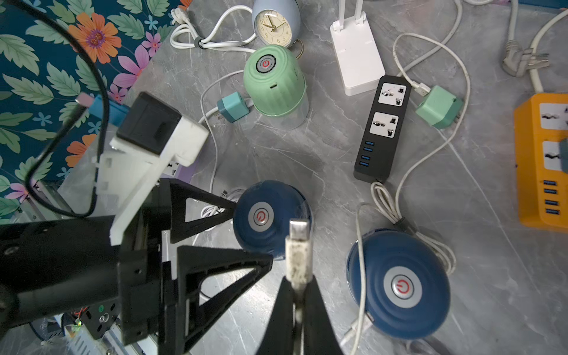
**Question:** Say the depth of the green grinder @ (275,81).
**Answer:** 26 cm.

**Question:** Say the depth of point (516,43).
**Answer:** 30 cm.

**Question:** If I'm looking through this camera, how far away is the black power strip @ (382,129)?
**Answer:** 29 cm.

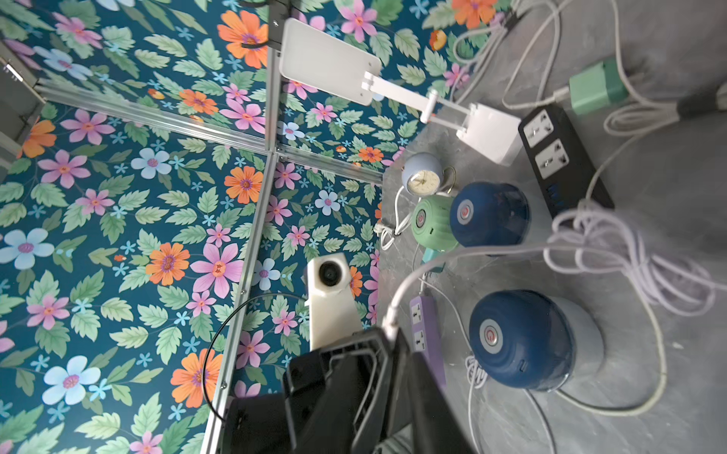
**Question:** Say the depth of the green grinder @ (430,226).
**Answer:** 39 cm.

**Question:** Say the depth of point (669,152).
**Answer:** 24 cm.

**Question:** If I'm looking through this camera, how far away is point (559,105)?
**Answer:** 34 cm.

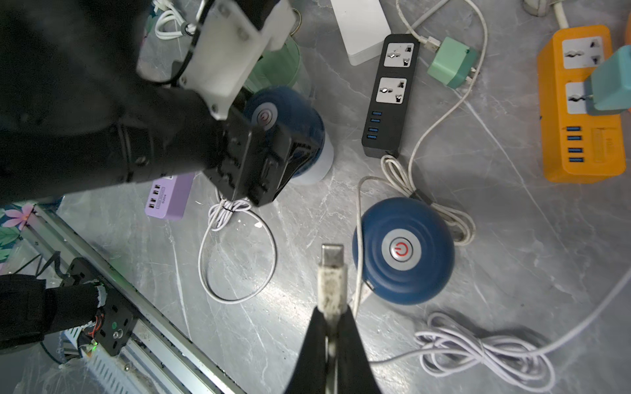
**Question:** Say the depth of the orange power strip @ (579,102).
**Answer:** 23 cm.

**Question:** Say the depth of point (483,216).
**Answer:** 26 cm.

**Question:** If I'm looking through this camera, how far away is point (154,22)?
**Answer:** 53 cm.

